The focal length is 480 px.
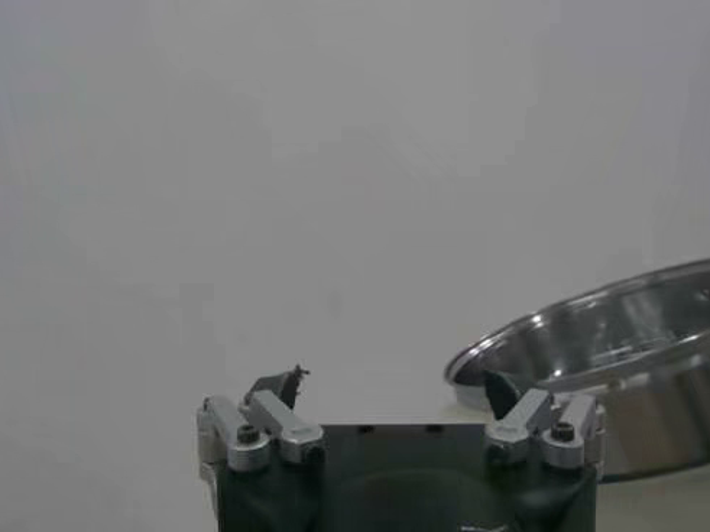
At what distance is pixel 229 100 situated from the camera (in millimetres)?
706

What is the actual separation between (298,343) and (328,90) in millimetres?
386

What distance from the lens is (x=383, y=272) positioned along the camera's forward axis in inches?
28.87

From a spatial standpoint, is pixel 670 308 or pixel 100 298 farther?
pixel 100 298

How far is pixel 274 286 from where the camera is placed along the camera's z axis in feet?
2.33

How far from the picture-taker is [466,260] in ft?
2.48

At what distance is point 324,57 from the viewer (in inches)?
28.71

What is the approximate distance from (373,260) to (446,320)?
0.15 meters

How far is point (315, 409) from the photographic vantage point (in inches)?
27.52

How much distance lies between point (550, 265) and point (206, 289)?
54.9 centimetres

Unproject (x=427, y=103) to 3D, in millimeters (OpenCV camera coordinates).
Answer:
(116, -259, 756)

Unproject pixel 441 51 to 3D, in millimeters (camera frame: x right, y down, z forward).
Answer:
(140, -345, 762)

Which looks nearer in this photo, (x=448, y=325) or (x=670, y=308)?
(x=670, y=308)

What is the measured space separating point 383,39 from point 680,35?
0.58 meters

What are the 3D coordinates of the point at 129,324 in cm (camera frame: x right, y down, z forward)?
(-32.3, 8.4, 68.6)

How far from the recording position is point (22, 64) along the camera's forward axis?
66.4 centimetres

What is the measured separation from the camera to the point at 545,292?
77.6 centimetres

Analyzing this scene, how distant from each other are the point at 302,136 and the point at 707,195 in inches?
29.52

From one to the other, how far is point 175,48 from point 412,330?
0.54 m

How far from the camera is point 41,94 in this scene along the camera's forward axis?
669mm

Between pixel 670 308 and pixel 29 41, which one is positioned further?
pixel 29 41
